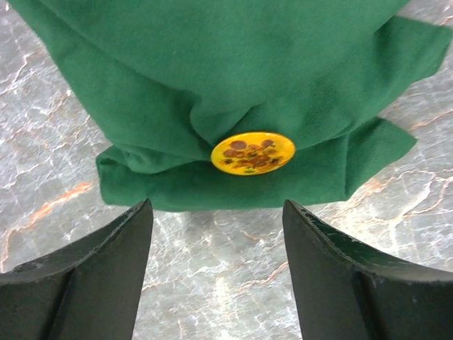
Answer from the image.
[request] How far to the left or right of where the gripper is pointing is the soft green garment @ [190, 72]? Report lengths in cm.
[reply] Close to 1.1 cm left.
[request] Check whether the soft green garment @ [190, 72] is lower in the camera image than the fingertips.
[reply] No.
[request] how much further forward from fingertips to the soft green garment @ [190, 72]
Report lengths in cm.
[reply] 3.1 cm.
